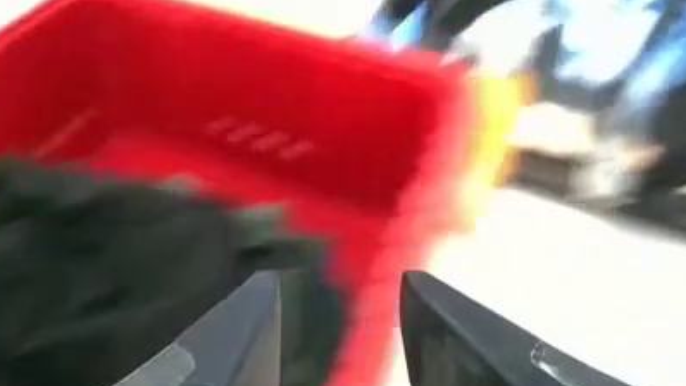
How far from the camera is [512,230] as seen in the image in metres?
0.656

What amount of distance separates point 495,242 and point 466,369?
0.587 metres

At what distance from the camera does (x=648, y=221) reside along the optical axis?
686mm

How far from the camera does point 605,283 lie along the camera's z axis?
24.25 inches

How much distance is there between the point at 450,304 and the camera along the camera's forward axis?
89 millimetres

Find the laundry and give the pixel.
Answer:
[95,266]

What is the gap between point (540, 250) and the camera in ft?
2.099

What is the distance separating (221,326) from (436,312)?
0.032 metres

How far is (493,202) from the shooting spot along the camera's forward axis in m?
0.683

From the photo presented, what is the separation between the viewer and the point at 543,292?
601 millimetres

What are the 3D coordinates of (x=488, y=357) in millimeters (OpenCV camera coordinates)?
(18, 20, 71)

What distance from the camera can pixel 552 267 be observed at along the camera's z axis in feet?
2.048

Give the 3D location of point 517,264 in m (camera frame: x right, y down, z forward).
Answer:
(0.187, 0.078, 0.624)
